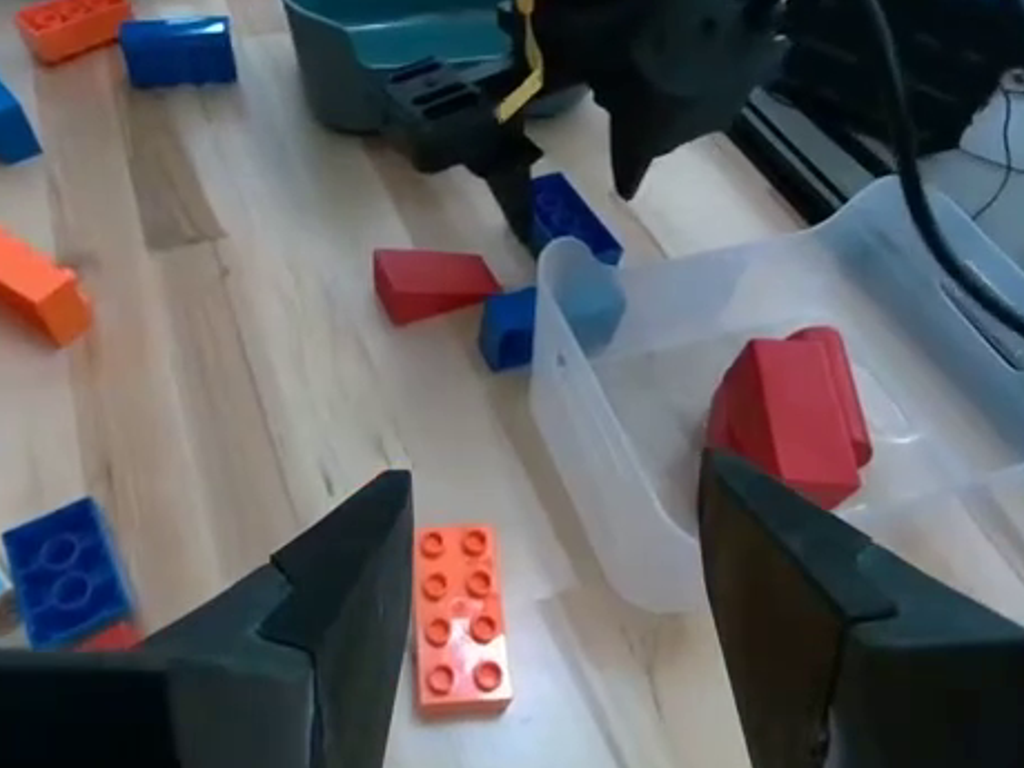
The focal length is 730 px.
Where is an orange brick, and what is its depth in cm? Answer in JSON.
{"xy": [70, 23], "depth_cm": 44.7}
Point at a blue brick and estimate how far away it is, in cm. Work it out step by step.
Location: (74, 597)
Opposite edges: (16, 591), (117, 559)
Span in pixels = √((117 − 16)² + (591 − 559)²) = 106 px
Actual span ≈ 3.5 cm
Distance = focal length × actual span / span in pixels = 730 × 3.5 / 106 = 24.1 cm
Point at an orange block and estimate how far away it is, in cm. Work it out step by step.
Location: (459, 622)
Opposite edges: (457, 526), (464, 713)
Span in pixels = √((464 − 457)² + (713 − 526)²) = 187 px
Actual span ≈ 6.5 cm
Distance = focal length × actual span / span in pixels = 730 × 6.5 / 187 = 25.4 cm
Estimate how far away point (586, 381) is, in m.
0.257
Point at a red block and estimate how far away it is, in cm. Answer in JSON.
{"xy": [430, 283], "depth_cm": 35.0}
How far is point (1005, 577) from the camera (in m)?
0.300
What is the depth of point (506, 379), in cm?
34.2
